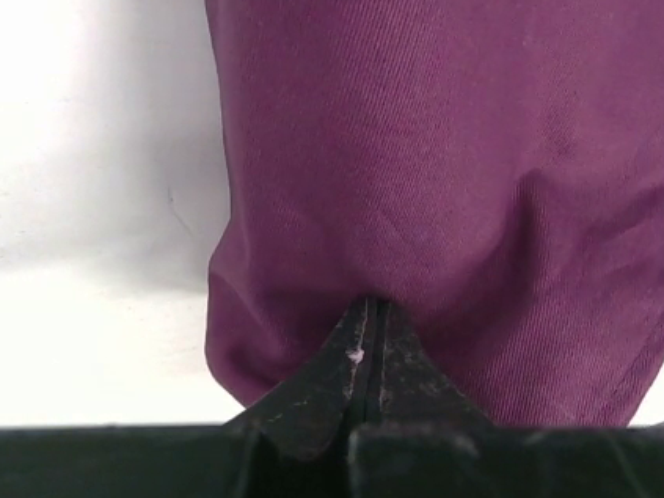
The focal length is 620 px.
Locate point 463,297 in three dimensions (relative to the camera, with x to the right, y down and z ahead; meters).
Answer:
(0.034, 0.013, 0.155)

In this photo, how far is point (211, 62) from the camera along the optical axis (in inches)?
6.31

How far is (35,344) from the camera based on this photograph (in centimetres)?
17.4

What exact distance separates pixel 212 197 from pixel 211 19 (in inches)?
1.99

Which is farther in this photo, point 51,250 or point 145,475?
point 51,250

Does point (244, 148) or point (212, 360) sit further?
point (212, 360)

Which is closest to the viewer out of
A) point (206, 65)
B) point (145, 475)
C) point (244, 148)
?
point (145, 475)

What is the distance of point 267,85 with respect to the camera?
4.91 inches

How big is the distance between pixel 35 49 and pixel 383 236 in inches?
3.49

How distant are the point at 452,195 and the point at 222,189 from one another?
70 millimetres

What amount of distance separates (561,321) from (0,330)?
14.9cm

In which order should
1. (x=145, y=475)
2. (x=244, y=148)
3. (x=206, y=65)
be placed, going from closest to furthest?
1. (x=145, y=475)
2. (x=244, y=148)
3. (x=206, y=65)

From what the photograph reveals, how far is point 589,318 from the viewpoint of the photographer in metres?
0.171

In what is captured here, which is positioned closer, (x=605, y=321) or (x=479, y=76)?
(x=479, y=76)

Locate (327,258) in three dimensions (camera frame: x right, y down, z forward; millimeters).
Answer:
(-1, 2, 137)

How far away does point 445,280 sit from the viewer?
0.145 metres

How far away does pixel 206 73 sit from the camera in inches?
6.34

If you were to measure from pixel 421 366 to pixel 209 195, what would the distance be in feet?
0.316

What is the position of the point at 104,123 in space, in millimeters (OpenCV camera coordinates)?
(-55, -31, 157)

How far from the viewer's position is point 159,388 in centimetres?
19.6

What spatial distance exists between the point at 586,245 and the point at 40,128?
15.0 centimetres

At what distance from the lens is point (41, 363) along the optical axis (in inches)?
6.98

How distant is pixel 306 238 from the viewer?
0.447ft
